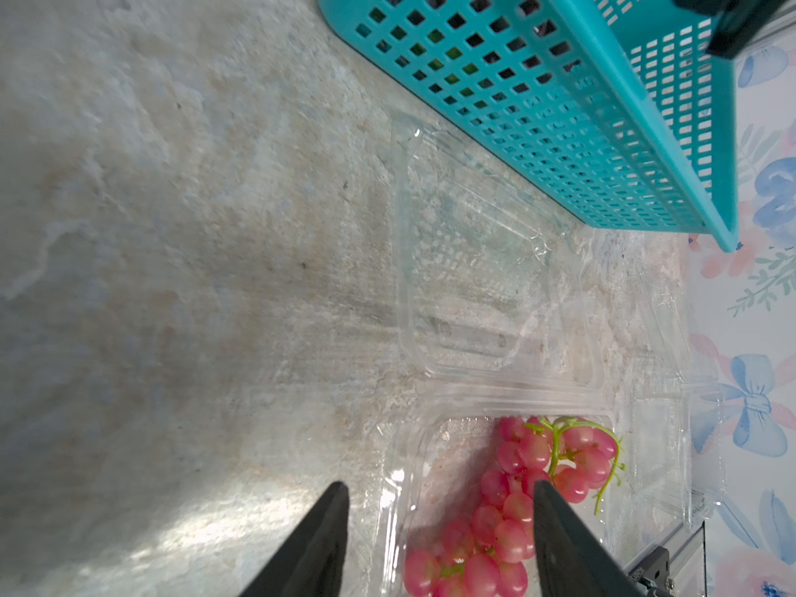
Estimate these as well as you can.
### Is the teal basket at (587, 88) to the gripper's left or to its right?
Right.

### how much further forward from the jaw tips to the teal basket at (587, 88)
0.11 meters.

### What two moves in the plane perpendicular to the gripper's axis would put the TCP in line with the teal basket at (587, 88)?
Right 0.06 meters, up 0.10 meters.

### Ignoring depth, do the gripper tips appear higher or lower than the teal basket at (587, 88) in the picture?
Lower.

